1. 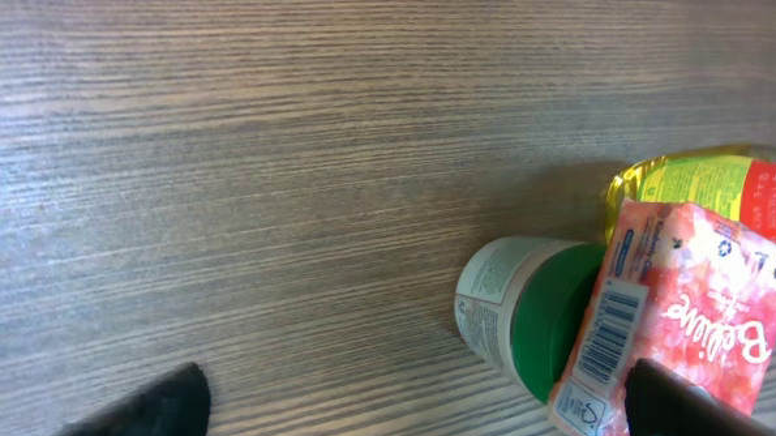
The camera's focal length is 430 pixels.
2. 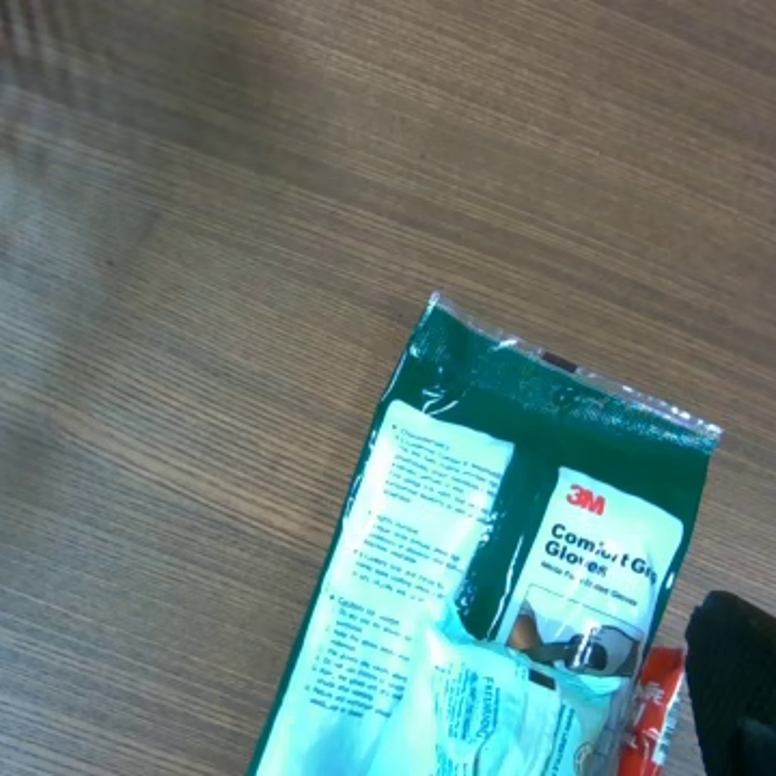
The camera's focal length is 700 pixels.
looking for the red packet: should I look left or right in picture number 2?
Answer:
right
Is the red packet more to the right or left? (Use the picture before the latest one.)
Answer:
right
